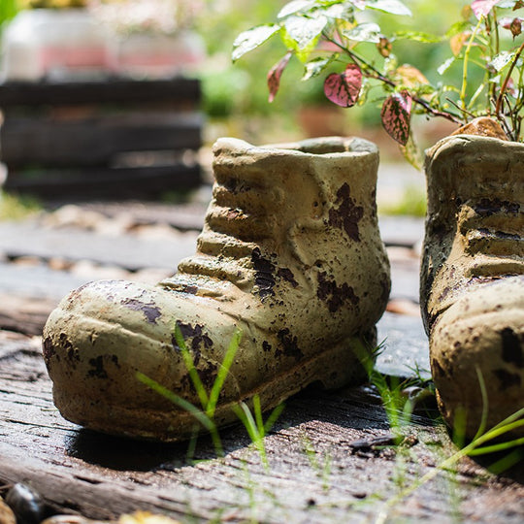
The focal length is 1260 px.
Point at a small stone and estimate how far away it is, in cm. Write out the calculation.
Location: (482, 128)
Opposite edges: (453, 131), (503, 129)
Size in the image = √((503 - 453)² + (131 - 129)²) = 50 px
Actual size ≈ 3.3 cm
Distance from the camera = focal length × actual size / size in the image = 1260 × 3.3 / 50 = 83.2 cm
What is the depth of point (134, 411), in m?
0.751
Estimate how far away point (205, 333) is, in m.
0.769
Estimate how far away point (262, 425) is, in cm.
78.8
